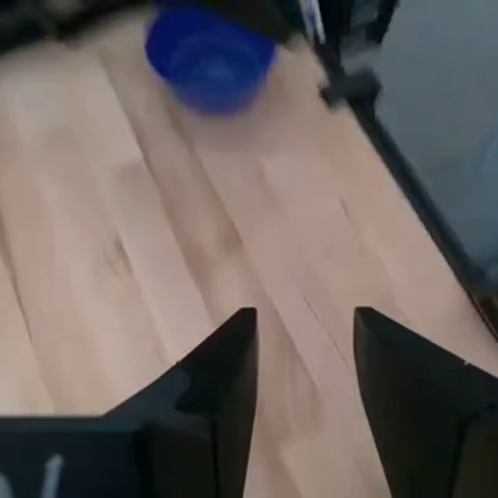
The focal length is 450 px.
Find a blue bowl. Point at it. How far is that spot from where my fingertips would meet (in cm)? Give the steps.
Where the fingertips would meet: at (309, 331), depth ≈ 11.0 cm
Blue bowl: at (210, 57), depth ≈ 42.4 cm
Forward = object depth - fingertip depth = 42.4 - 11.0 = 31.4 cm
Right of the fingertips ≈ -6.4 cm
Down from the fingertips ≈ -20.5 cm
Distance = √(forward² + right² + down²) = √(31.4² + (-6.4)² + (-20.5)²) = 38.0 cm
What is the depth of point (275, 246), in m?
0.371
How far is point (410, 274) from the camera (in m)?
0.368
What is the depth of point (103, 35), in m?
0.430
